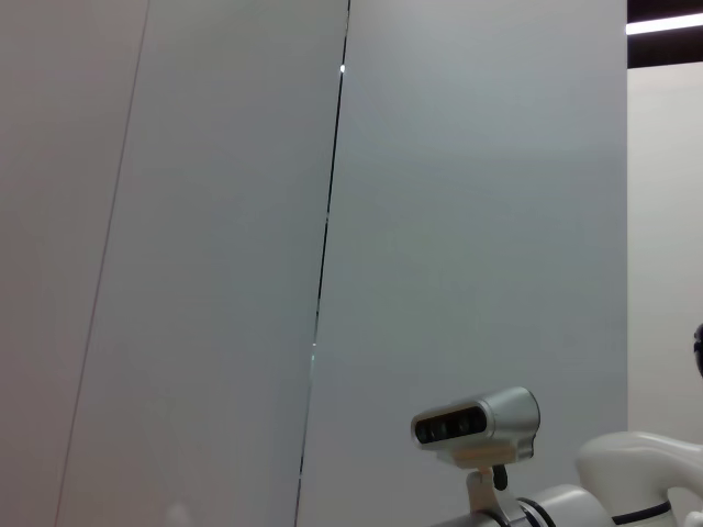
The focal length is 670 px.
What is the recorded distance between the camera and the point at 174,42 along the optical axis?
0.671 meters

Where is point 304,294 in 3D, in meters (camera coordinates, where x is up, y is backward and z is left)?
(-0.039, -0.907, 0.053)

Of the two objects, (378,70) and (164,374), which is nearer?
(164,374)

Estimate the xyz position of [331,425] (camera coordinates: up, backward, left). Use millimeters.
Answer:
(-211, -885, 17)

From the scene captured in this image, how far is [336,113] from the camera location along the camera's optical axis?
39.29 inches

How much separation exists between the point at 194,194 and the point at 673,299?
197.6 centimetres

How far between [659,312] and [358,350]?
1.677 m

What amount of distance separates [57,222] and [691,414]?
2.145 metres

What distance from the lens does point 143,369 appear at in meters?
0.623

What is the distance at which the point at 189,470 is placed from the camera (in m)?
0.682

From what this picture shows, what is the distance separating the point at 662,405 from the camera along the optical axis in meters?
2.175

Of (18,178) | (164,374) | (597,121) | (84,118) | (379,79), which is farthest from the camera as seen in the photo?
(379,79)

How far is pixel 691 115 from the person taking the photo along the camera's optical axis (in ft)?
7.272

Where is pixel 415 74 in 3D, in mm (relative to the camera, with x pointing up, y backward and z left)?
(277, -966, -104)

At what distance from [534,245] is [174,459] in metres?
0.496

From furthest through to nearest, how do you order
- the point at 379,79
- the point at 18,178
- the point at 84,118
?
the point at 379,79, the point at 84,118, the point at 18,178

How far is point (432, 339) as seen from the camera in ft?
2.830

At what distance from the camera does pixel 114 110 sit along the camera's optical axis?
59.6cm

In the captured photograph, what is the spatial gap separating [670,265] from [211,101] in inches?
77.33

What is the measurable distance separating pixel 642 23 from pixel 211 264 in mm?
2541

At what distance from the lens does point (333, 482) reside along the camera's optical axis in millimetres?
867

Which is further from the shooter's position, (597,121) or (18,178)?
(597,121)
